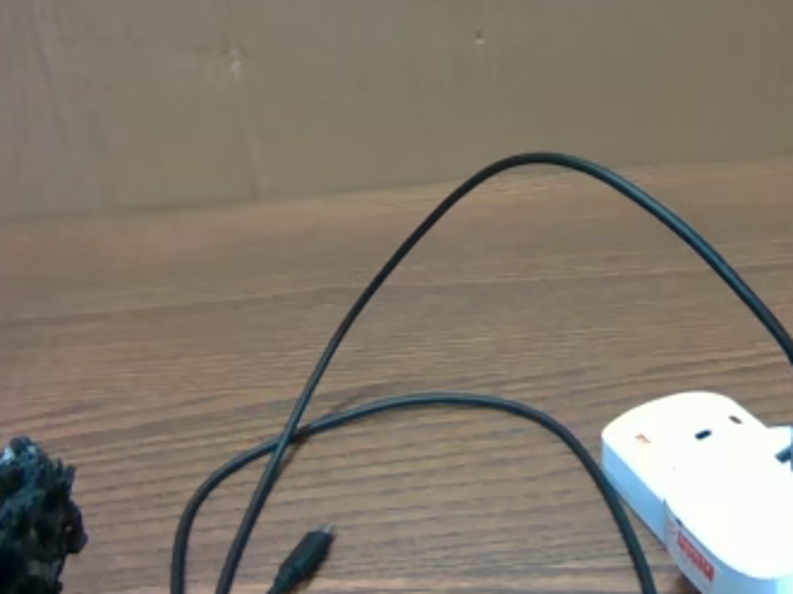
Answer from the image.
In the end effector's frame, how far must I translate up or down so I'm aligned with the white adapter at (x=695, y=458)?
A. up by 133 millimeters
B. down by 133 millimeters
B.
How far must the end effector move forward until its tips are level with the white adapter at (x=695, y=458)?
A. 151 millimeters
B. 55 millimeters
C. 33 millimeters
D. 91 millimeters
A.
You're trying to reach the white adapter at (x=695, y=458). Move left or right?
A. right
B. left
A.
